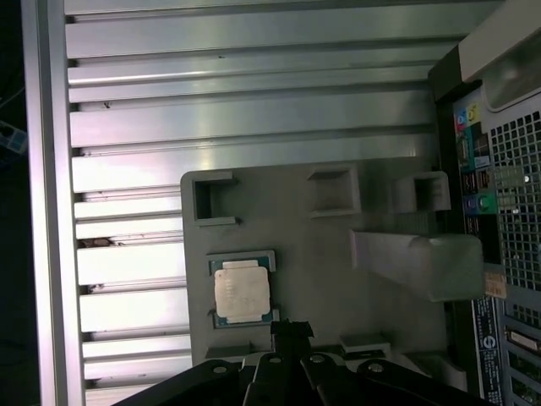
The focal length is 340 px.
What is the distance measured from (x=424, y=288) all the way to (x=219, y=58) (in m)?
0.251

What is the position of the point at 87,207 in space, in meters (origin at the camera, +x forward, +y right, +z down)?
(0.288, -0.158, 0.000)

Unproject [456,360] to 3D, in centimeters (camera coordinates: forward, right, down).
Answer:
(27.8, 15.6, 12.9)

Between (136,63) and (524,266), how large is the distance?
1.116 feet

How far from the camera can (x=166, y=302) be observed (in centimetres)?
28.5

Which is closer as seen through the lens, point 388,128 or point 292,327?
point 292,327

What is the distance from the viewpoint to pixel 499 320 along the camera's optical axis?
26.8 cm

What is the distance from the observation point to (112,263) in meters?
0.286

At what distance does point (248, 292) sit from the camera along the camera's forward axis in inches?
10.51

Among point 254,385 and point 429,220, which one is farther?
point 429,220

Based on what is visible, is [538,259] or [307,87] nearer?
[538,259]

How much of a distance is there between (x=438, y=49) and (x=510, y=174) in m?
0.144

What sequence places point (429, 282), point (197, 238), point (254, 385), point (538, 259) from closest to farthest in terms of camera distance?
point (254, 385) < point (429, 282) < point (538, 259) < point (197, 238)

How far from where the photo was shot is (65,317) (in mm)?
282

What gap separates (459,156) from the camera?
0.898 feet

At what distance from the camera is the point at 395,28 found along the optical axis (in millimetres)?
301

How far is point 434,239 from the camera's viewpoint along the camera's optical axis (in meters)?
0.150

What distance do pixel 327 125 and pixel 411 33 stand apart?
11.6 cm

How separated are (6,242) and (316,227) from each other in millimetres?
1192

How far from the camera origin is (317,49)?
0.979 ft

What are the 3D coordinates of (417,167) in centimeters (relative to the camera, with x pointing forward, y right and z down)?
(29.0, 12.8, -3.4)

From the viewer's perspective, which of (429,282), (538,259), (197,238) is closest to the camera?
(429,282)

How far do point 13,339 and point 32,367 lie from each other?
0.355ft
